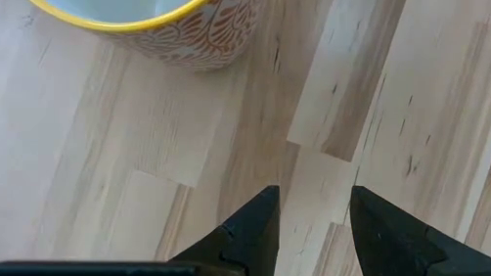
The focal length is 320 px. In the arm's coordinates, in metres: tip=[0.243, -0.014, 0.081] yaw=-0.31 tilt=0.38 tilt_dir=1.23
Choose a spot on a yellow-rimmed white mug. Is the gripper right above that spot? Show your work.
Yellow-rimmed white mug: pixel (176, 11)
Going straight down, the gripper lands at: (305, 179)
Gap right in the image ≈ -0.045 m
Gap up in the image ≈ 0.060 m
Image right, in the arm's axes = (cos(yaw), sin(yaw)) = (cos(-0.31), sin(-0.31)) = (0.952, -0.305)
Image up, in the arm's axes = (-sin(yaw), cos(yaw)) = (0.305, 0.952)
Move = gap right * image right + gap up * image up = -0.045 * (0.952, -0.305) + 0.060 * (0.305, 0.952) = (-0.025, 0.071) m
Goal = tip + move = (0.243, -0.014) + (-0.025, 0.071) = (0.218, 0.057) m
Length of the move = sqrt((-0.025)^2 + 0.071^2) = 0.075 m
Lined up (within 0.02 m)? 0.075 >= 0.02, so no
